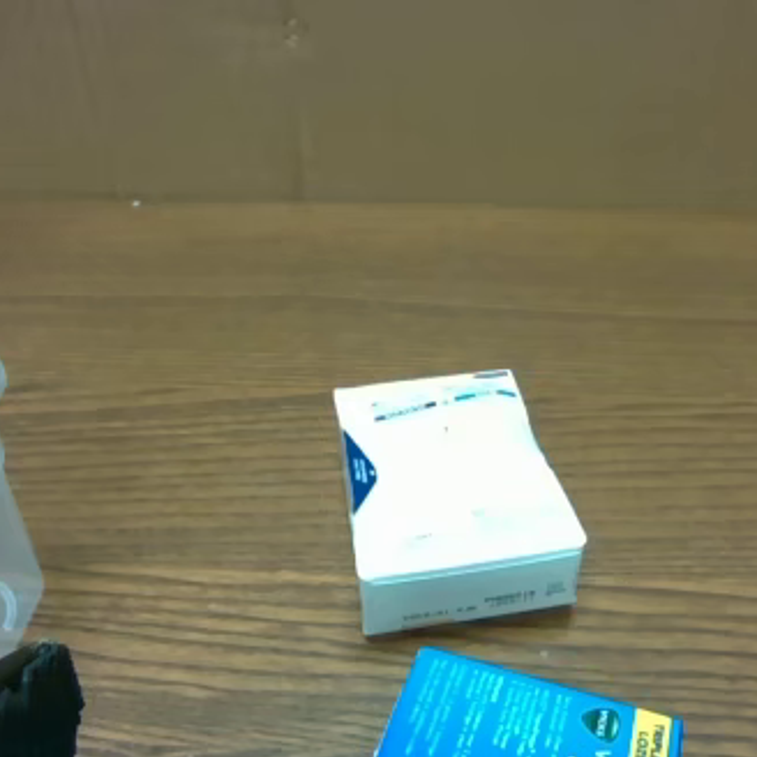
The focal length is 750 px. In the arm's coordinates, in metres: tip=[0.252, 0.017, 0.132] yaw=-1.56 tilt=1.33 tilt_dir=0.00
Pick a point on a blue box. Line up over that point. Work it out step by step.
Blue box: pixel (513, 753)
Where the gripper would land: below the picture
Offset right in the picture ≈ 0.028 m
Offset up in the picture ≈ 0.052 m
Picture right, in the arm's axes = (cos(yaw), sin(yaw)) = (cos(-1.56), sin(-1.56)) = (0.011, -1.000)
Picture up, in the arm's axes = (-sin(yaw), cos(yaw)) = (1.000, 0.011)
Move = offset right * picture right + offset up * picture up = 0.028 * (0.011, -1.000) + 0.052 * (1.000, 0.011) = (0.052, -0.027) m
Target = tip + move = (0.252, 0.017) + (0.052, -0.027) = (0.304, -0.010) m
Distance to move = sqrt(0.052^2 + (-0.027)^2) = 0.059 m
Lined up before moving (within 0.02 m)? 0.059 >= 0.02, so no
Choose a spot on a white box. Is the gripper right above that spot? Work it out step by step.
White box: pixel (467, 531)
Where the gripper would land: below the picture
Offset right in the picture ≈ 0.017 m
Offset up in the picture ≈ 0.126 m
Picture right, in the arm's axes = (cos(yaw), sin(yaw)) = (cos(-1.56), sin(-1.56)) = (0.011, -1.000)
Picture up, in the arm's axes = (-sin(yaw), cos(yaw)) = (1.000, 0.011)
Move = offset right * picture right + offset up * picture up = 0.017 * (0.011, -1.000) + 0.126 * (1.000, 0.011) = (0.126, -0.016) m
Target = tip + move = (0.252, 0.017) + (0.126, -0.016) = (0.378, 0.001) m
Distance to move = sqrt(0.126^2 + (-0.016)^2) = 0.127 m
Lined up (within 0.02 m)? 0.127 >= 0.02, so no
